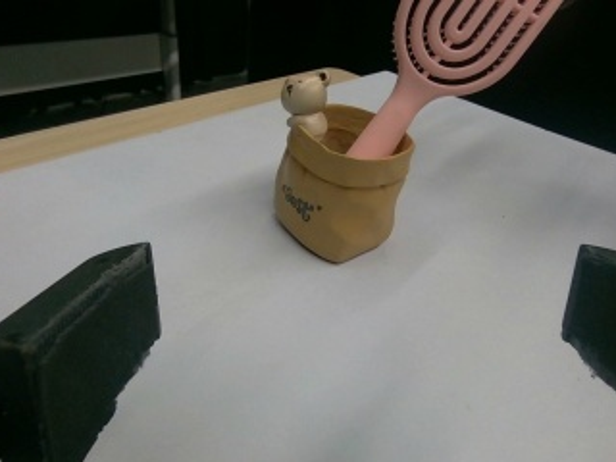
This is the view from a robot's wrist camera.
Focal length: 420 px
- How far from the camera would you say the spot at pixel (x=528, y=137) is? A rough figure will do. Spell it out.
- twenty inches
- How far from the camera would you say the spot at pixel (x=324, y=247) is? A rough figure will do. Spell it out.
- ten inches
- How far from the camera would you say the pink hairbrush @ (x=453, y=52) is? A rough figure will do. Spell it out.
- nine inches
